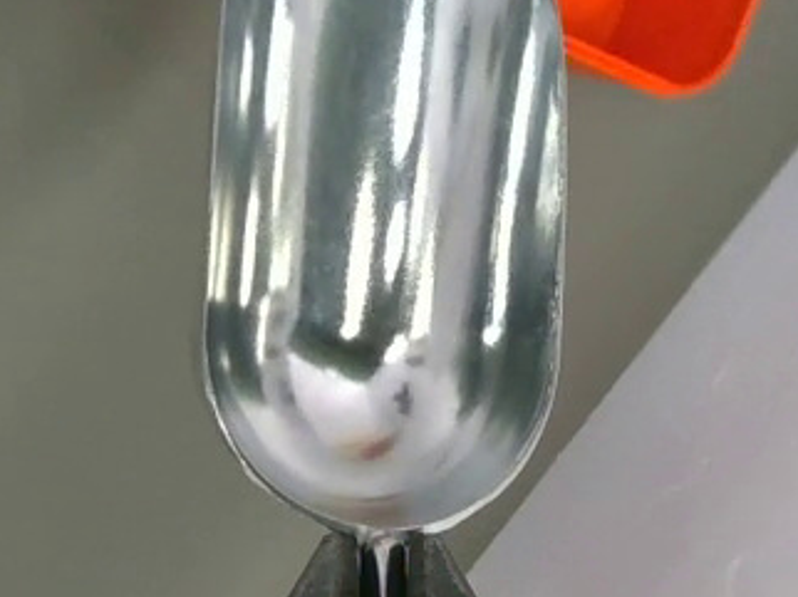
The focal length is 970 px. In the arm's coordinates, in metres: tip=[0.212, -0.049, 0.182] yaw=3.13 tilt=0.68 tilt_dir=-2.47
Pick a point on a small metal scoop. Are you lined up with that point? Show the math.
Small metal scoop: at (382, 296)
Spot straight below the gripper: (72, 266)
Gap right in the picture ≈ -0.002 m
Gap up in the picture ≈ 0.043 m, ignoring height (the point only appears below the landing spot because of the viewpoint)
Picture right, in the arm's axes = (cos(yaw), sin(yaw)) = (cos(3.13), sin(3.13)) = (-1.000, 0.012)
Picture up, in the arm's axes = (-sin(yaw), cos(yaw)) = (-0.012, -1.000)
Move = gap right × picture right + gap up × picture up = -0.002 × (-1.000, 0.012) + 0.043 × (-0.012, -1.000) = (0.001, -0.043) m
New position = tip + move = (0.212, -0.049) + (0.001, -0.043) = (0.213, -0.092) m
Distance to move = √(0.001² + (-0.043)²) = 0.043 m
Lined up (within 0.02 m)? 0.043 ≥ 0.02, so no
